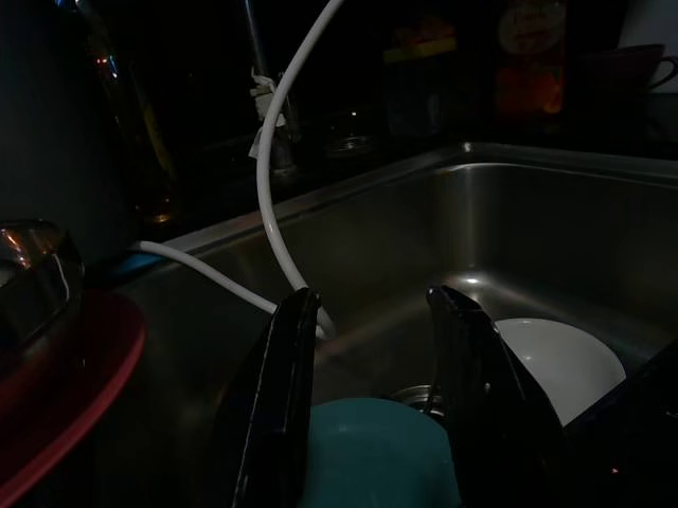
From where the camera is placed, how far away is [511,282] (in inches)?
22.47

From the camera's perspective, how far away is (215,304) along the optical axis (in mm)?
445

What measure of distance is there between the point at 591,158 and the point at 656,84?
20.6cm

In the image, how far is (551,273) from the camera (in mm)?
528

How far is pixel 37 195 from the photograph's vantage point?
13.05 inches

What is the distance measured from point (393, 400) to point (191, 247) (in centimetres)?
27.0

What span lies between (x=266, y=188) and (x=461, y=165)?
12.41 inches

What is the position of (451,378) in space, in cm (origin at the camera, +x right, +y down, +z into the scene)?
(2.3, 2.7, 9.2)

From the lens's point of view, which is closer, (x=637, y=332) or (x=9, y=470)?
(x=9, y=470)

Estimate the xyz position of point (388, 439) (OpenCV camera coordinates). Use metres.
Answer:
(0.044, 0.182, 0.414)

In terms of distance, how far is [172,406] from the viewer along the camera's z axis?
1.352 feet

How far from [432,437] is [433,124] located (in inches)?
15.74

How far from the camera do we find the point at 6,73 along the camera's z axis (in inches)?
11.81

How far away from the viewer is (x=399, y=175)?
0.547 m

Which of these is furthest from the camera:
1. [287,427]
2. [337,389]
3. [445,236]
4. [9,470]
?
[445,236]

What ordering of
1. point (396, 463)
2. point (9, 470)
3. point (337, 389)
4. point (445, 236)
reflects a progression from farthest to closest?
point (445, 236), point (337, 389), point (396, 463), point (9, 470)

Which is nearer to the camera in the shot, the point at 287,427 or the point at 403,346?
the point at 287,427

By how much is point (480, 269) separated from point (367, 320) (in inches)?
6.89

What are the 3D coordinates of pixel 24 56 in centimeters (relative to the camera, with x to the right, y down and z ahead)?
(-22.8, -14.0, 30.7)

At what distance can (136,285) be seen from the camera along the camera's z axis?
0.403 m

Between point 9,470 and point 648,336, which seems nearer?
point 9,470

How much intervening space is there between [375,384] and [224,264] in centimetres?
21.8

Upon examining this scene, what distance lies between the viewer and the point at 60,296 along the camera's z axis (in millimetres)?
179
